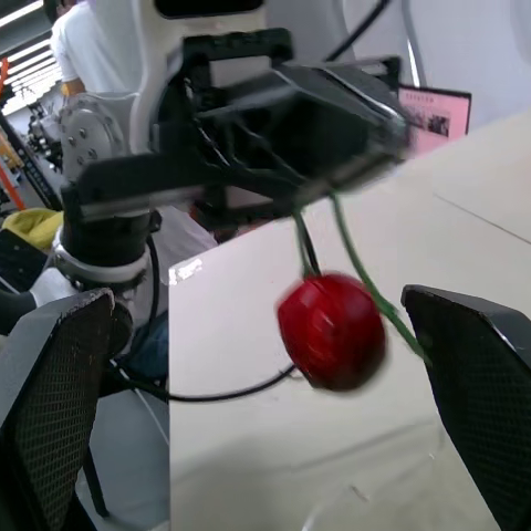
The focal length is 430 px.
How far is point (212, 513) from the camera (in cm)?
31.9
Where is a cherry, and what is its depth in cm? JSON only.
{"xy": [332, 329], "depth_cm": 9.0}
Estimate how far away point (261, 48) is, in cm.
13.6
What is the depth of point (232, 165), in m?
0.12
